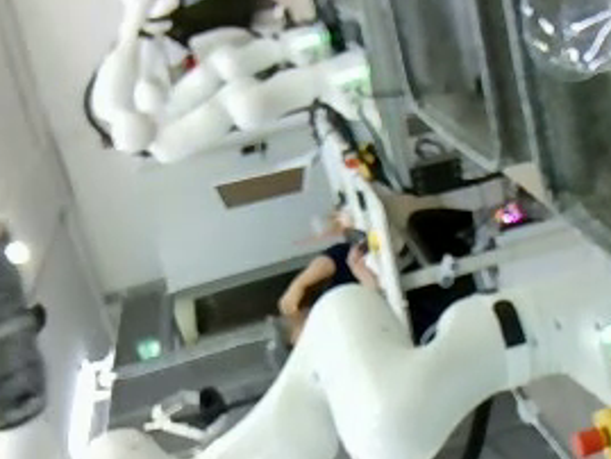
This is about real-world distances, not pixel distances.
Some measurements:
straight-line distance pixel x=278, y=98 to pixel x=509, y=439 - 3.02 metres
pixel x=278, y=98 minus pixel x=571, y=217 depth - 1.80 metres
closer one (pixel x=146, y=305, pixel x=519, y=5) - Pixel x=519, y=5
